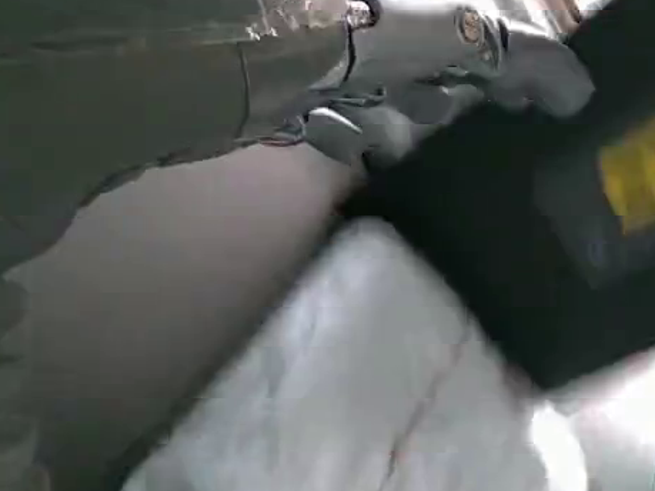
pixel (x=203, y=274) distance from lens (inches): 10.0
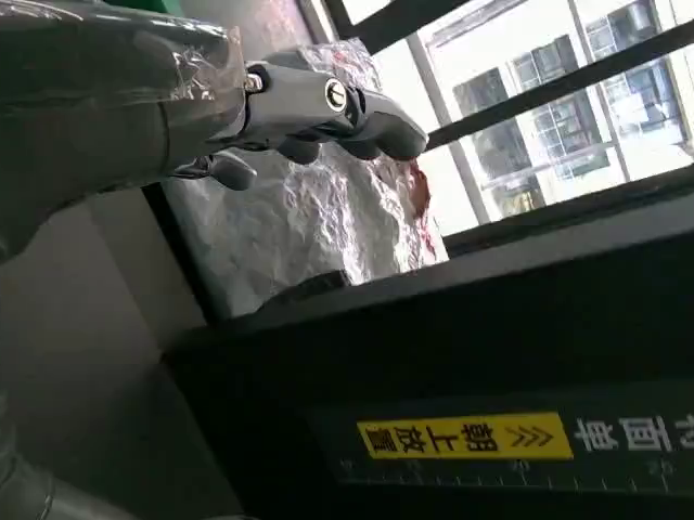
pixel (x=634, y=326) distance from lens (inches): 6.9
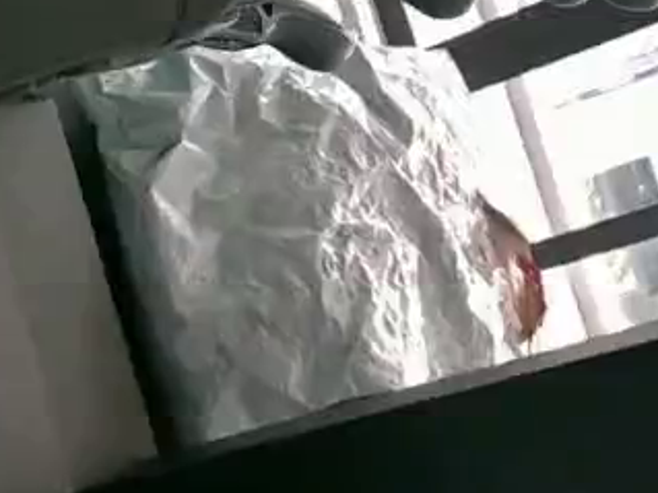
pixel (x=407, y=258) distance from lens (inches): 19.3
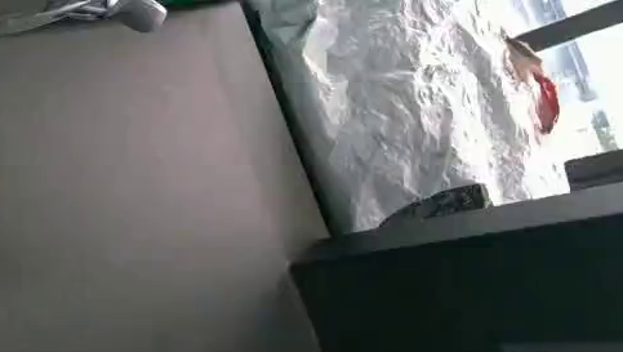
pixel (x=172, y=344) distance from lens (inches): 9.1
